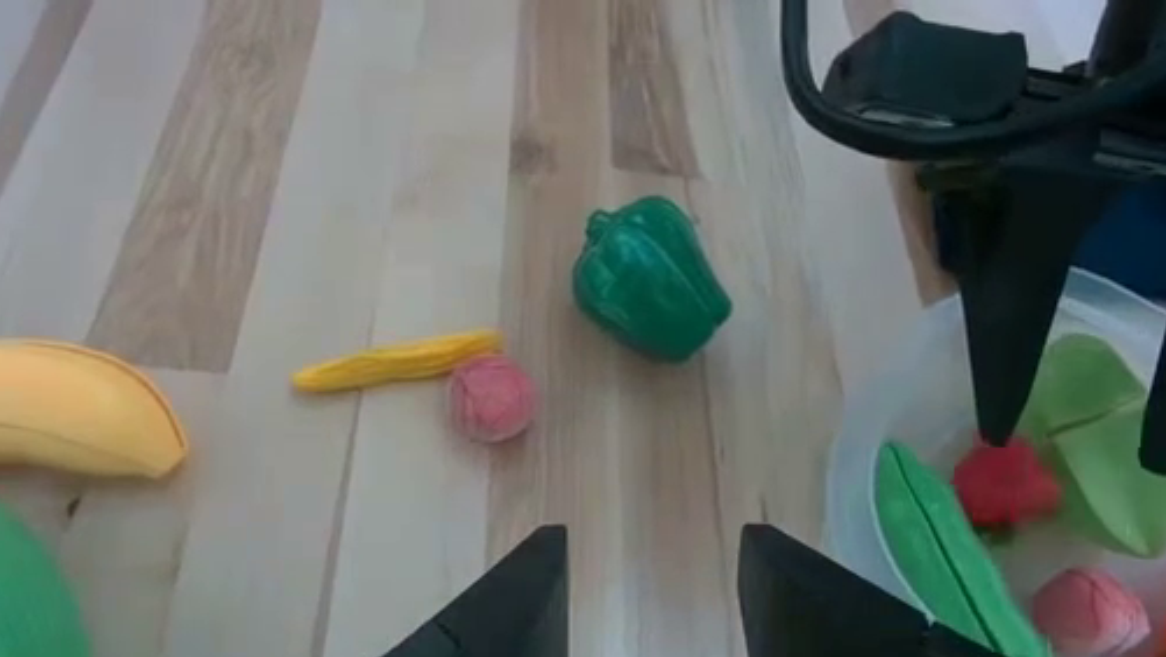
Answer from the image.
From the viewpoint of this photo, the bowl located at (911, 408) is twenty-five centimetres away.
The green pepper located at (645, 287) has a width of four centimetres.
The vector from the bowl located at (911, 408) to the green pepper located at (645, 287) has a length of nine centimetres.
